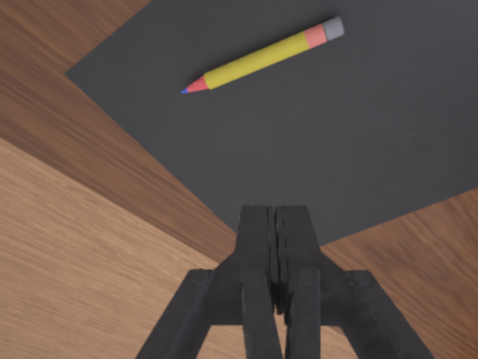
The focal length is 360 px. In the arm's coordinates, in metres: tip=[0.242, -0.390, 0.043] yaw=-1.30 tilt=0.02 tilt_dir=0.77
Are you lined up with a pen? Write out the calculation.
Pen: at (270, 55)
Spot straight below the gripper: (264, 71)
Gap right in the image ≈ 0.003 m
Gap up in the image ≈ 0.015 m
Image right, in the arm's axes = (cos(yaw), sin(yaw)) = (cos(-1.30), sin(-1.30)) = (0.267, -0.964)
Image up, in the arm's axes = (-sin(yaw), cos(yaw)) = (0.964, 0.267)
Move = gap right * image right + gap up * image up = 0.003 * (0.267, -0.964) + 0.015 * (0.964, 0.267) = (0.015, 0.001) m
Goal = tip + move = (0.242, -0.390) + (0.015, 0.001) = (0.257, -0.389) m
Length of the move = sqrt(0.015^2 + 0.001^2) = 0.015 m
Lined up (within 0.02 m)? 0.015 < 0.02, so yes
